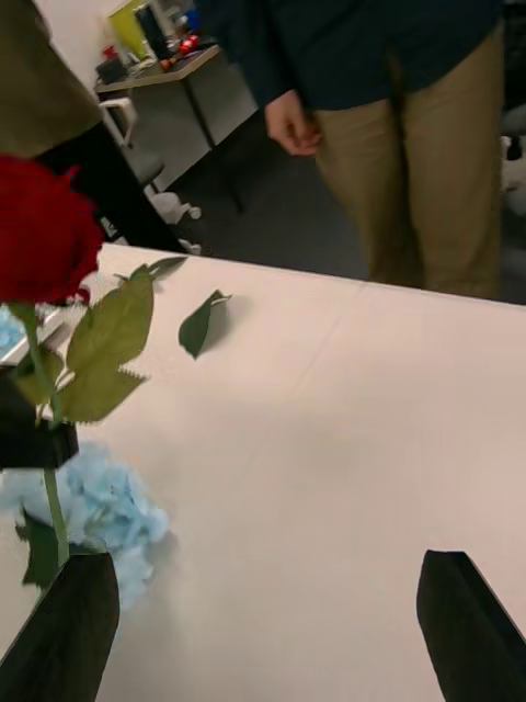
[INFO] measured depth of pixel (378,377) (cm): 45
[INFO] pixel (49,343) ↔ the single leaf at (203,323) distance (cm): 31
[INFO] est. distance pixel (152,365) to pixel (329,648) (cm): 40
